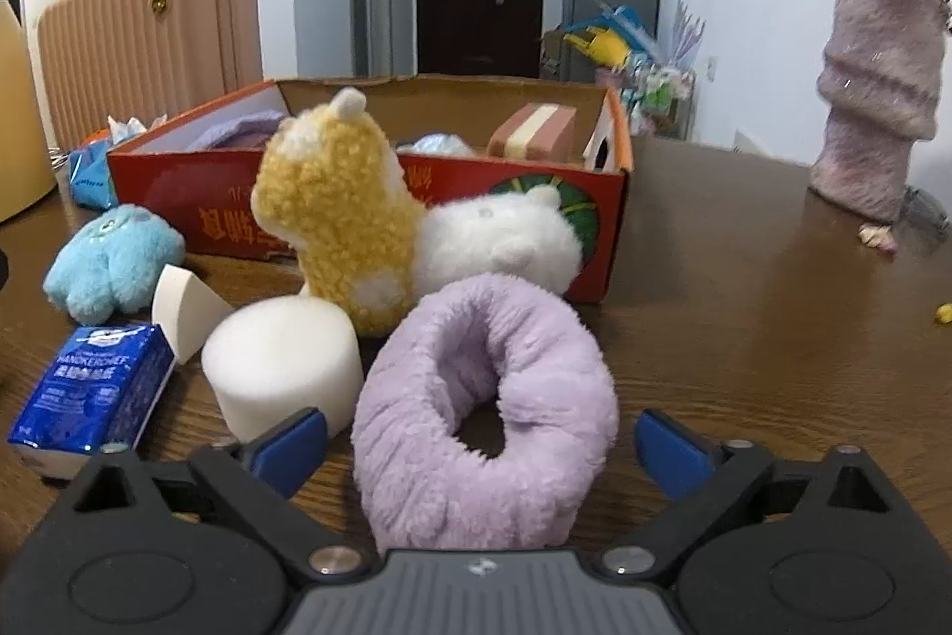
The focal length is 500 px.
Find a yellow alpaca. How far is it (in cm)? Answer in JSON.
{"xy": [332, 194], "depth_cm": 16.8}
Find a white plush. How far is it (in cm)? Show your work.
Position in the image: (514, 233)
Edges: (416, 244), (577, 239)
Size in pixels = sqrt((577 - 416)^2 + (244 - 239)^2) = 161 px
Real size: about 6.3 cm
Depth = focal length * real size / size in pixels = 500 * 6.3 / 161 = 19.6 cm
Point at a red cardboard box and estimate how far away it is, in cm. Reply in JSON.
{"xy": [201, 191], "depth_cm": 25.4}
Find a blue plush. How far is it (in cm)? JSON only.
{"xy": [108, 270], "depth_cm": 21.9}
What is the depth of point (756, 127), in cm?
114.9
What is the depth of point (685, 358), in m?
0.216
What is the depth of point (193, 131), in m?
0.335
